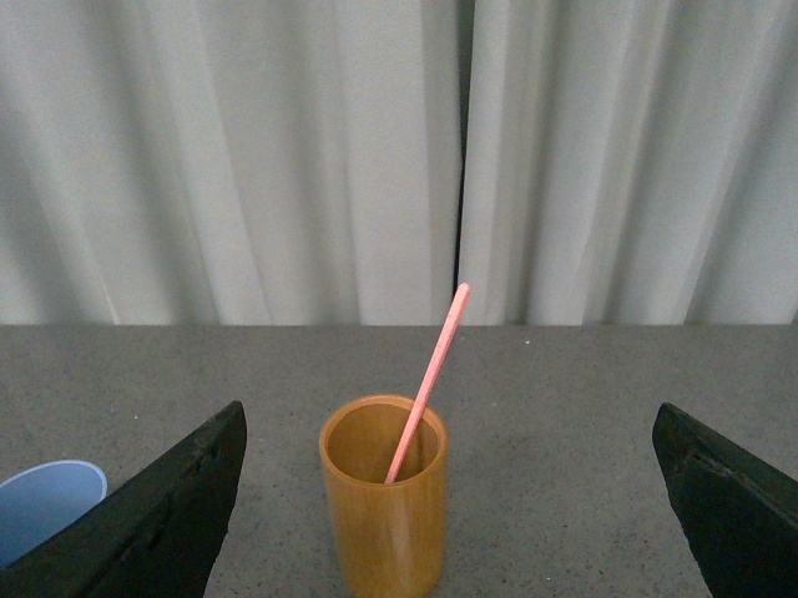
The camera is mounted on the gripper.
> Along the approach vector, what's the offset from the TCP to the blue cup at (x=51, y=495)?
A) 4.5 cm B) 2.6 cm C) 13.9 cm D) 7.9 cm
C
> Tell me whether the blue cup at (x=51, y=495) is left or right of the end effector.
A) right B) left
B
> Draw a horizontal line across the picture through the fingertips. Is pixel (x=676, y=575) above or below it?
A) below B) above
A
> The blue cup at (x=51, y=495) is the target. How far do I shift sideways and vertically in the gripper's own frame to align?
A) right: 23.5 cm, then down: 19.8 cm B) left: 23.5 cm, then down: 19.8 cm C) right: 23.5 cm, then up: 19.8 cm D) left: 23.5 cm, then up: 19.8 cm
B
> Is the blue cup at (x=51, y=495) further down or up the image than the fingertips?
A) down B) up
A
